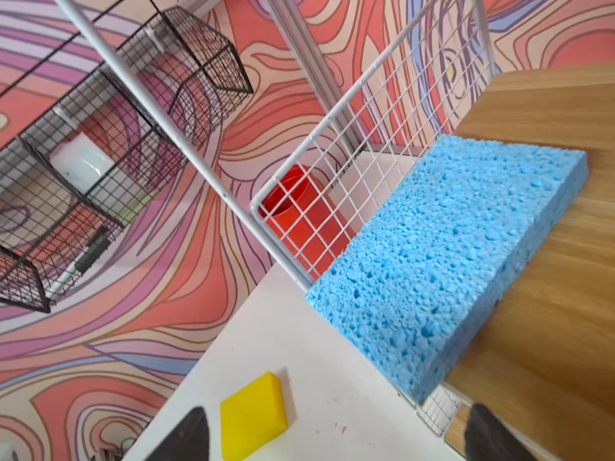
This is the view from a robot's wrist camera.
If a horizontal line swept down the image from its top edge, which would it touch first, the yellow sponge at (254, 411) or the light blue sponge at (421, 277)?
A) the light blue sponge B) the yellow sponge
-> A
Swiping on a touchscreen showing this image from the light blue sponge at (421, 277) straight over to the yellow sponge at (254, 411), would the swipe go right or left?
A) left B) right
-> A
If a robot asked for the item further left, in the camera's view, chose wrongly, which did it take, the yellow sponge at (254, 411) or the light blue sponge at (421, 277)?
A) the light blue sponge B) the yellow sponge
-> A
